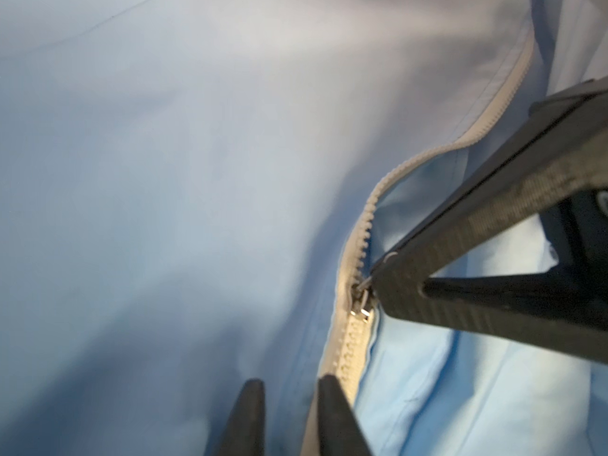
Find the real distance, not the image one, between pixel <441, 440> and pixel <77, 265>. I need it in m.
0.147 m
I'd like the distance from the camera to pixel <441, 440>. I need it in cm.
13.2 cm
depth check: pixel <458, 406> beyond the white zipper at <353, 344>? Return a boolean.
true
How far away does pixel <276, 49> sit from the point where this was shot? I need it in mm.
132 mm
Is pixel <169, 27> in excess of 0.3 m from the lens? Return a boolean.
false
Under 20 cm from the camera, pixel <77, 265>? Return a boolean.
true
